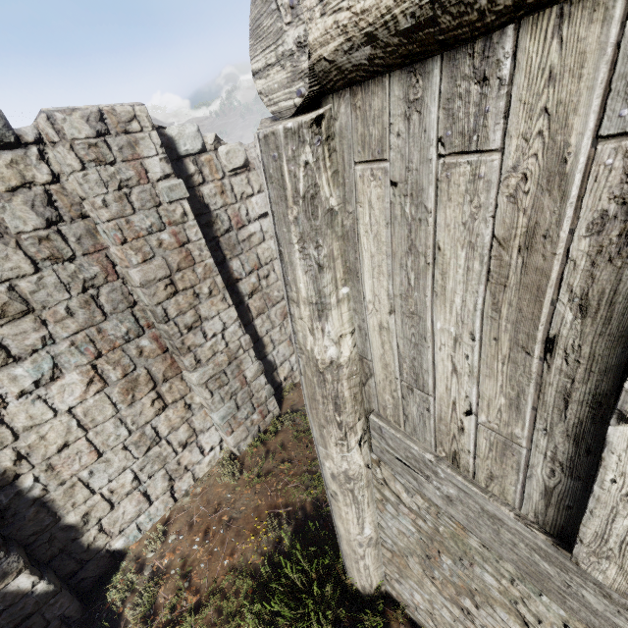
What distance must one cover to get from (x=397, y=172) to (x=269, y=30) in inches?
37.7

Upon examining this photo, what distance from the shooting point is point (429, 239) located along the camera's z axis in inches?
55.1

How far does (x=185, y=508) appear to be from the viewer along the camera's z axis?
5750 millimetres

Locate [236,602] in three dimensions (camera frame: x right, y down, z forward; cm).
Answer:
(-100, 374, 407)

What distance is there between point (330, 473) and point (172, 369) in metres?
3.90

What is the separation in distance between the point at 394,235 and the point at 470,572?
2408 mm

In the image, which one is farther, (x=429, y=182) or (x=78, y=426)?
(x=78, y=426)

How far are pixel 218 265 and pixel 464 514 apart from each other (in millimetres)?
5458

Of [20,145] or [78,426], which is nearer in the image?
[20,145]

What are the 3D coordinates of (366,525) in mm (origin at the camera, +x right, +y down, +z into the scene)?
(511, 2057, 3055)

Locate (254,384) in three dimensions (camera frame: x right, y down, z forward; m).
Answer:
(-1.24, 1.47, 6.58)

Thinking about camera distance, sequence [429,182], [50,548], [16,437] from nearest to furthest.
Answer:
[429,182]
[16,437]
[50,548]

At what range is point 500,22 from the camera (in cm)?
90

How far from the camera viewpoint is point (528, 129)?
96 centimetres

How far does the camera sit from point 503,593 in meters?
2.01

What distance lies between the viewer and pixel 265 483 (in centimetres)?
571

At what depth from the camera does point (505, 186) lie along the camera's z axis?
42.3 inches

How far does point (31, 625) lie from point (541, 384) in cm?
667

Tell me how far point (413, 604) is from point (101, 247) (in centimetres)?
597

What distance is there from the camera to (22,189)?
390 cm

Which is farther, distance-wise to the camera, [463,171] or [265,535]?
[265,535]

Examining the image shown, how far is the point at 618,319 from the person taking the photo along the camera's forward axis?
0.98 m

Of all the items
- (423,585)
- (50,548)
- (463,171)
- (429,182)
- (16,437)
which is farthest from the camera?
(50,548)
